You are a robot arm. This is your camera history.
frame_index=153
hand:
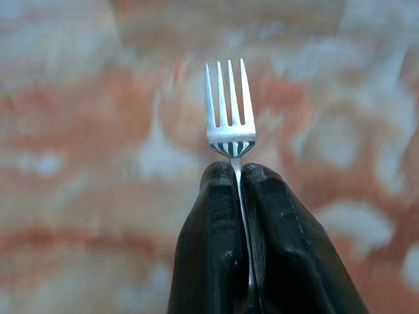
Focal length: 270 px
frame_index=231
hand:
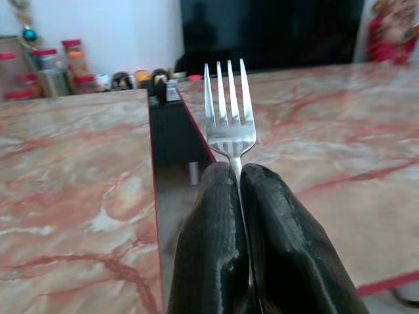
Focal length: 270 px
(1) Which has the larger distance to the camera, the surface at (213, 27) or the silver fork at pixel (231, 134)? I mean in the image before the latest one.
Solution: the surface at (213, 27)
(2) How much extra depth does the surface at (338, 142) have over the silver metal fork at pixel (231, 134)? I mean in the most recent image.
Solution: around 0.356 meters
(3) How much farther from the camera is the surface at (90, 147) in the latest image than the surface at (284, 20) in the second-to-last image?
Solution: 0.237 meters
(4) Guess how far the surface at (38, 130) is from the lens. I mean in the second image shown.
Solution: around 0.599 meters
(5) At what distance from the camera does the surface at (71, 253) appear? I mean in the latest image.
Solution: around 0.280 meters
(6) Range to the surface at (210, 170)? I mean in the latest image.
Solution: around 0.092 meters
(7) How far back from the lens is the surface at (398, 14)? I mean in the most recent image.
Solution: around 1.340 meters
